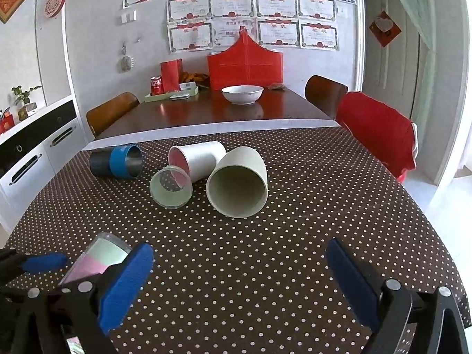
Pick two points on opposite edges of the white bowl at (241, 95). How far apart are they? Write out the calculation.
Physical span ≈ 15.4 cm
Edges: (223, 95), (261, 95)
Span in pixels = 261 - 223 = 38 px
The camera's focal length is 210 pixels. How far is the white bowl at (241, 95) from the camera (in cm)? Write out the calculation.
Distance = focal length · physical span / span in pixels = 210 · 15.4 / 38 = 85.1 cm
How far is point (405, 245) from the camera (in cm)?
22.9
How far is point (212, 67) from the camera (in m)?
1.072
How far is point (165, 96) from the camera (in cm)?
106.5
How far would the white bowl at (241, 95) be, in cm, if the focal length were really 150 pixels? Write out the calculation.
Distance = focal length · physical span / span in pixels = 150 · 15.4 / 38 = 60.8 cm
